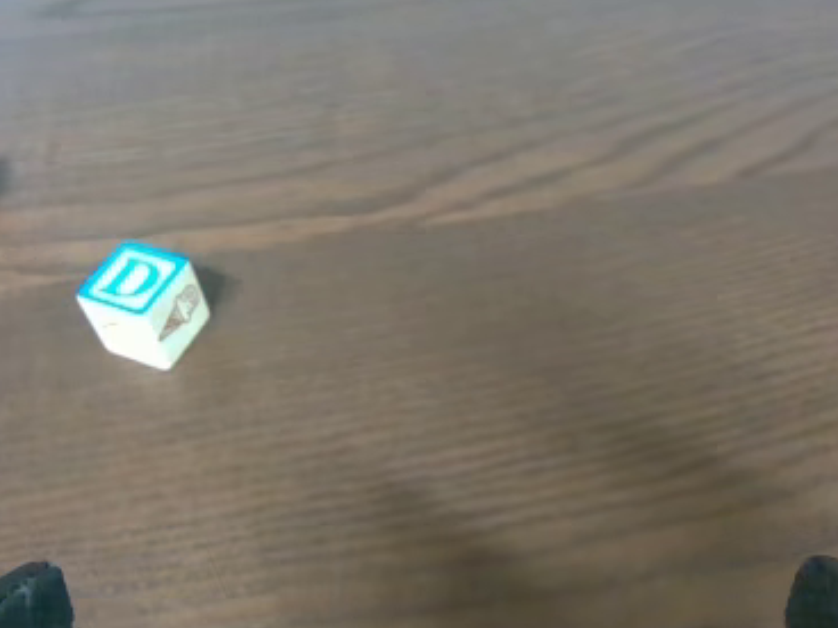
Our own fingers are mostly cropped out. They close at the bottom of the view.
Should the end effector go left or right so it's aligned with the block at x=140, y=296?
The answer is left.

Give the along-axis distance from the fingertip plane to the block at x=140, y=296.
Roughly 6.5 inches ahead of the tips.

